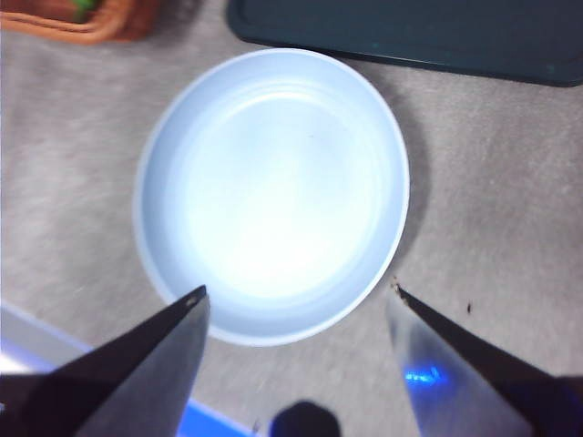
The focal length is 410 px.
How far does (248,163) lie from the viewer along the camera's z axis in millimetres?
311

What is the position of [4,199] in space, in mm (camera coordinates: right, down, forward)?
(-279, -17, 390)

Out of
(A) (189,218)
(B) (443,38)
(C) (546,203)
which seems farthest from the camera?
(A) (189,218)

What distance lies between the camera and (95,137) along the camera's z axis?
0.364 meters

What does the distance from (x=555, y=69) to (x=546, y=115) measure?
27mm

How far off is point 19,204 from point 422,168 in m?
0.359

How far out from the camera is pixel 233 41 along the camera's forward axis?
0.332 metres

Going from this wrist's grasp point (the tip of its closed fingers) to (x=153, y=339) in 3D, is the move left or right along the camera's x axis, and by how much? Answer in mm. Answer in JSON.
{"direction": "left", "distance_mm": 33}

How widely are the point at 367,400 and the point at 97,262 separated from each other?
0.793ft

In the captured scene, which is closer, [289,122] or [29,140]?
[289,122]

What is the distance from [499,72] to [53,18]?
0.388m

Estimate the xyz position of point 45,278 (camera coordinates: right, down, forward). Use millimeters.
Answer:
(-222, 53, 362)

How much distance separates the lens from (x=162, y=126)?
0.308 m

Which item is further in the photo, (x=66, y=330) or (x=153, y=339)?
(x=66, y=330)

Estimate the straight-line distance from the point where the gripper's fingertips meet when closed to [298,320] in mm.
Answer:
140

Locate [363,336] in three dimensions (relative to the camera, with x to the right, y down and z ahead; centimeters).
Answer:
(4.2, 7.8, 26.8)

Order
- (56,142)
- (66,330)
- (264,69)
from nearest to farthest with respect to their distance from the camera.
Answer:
1. (264,69)
2. (66,330)
3. (56,142)

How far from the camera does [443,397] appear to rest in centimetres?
9.4

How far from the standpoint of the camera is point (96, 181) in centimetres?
35.7

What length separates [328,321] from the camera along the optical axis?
9.80 inches

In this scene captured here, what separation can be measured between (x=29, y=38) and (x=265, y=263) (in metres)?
0.342

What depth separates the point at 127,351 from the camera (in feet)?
0.287

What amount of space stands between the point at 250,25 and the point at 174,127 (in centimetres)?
10.0

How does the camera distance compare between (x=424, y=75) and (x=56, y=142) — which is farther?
(x=56, y=142)

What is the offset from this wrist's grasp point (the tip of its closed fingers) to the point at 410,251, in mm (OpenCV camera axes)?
(72, -4, 132)

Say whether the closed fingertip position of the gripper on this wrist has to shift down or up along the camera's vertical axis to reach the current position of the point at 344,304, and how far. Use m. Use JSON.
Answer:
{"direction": "down", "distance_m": 0.028}

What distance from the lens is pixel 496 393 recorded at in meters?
0.074
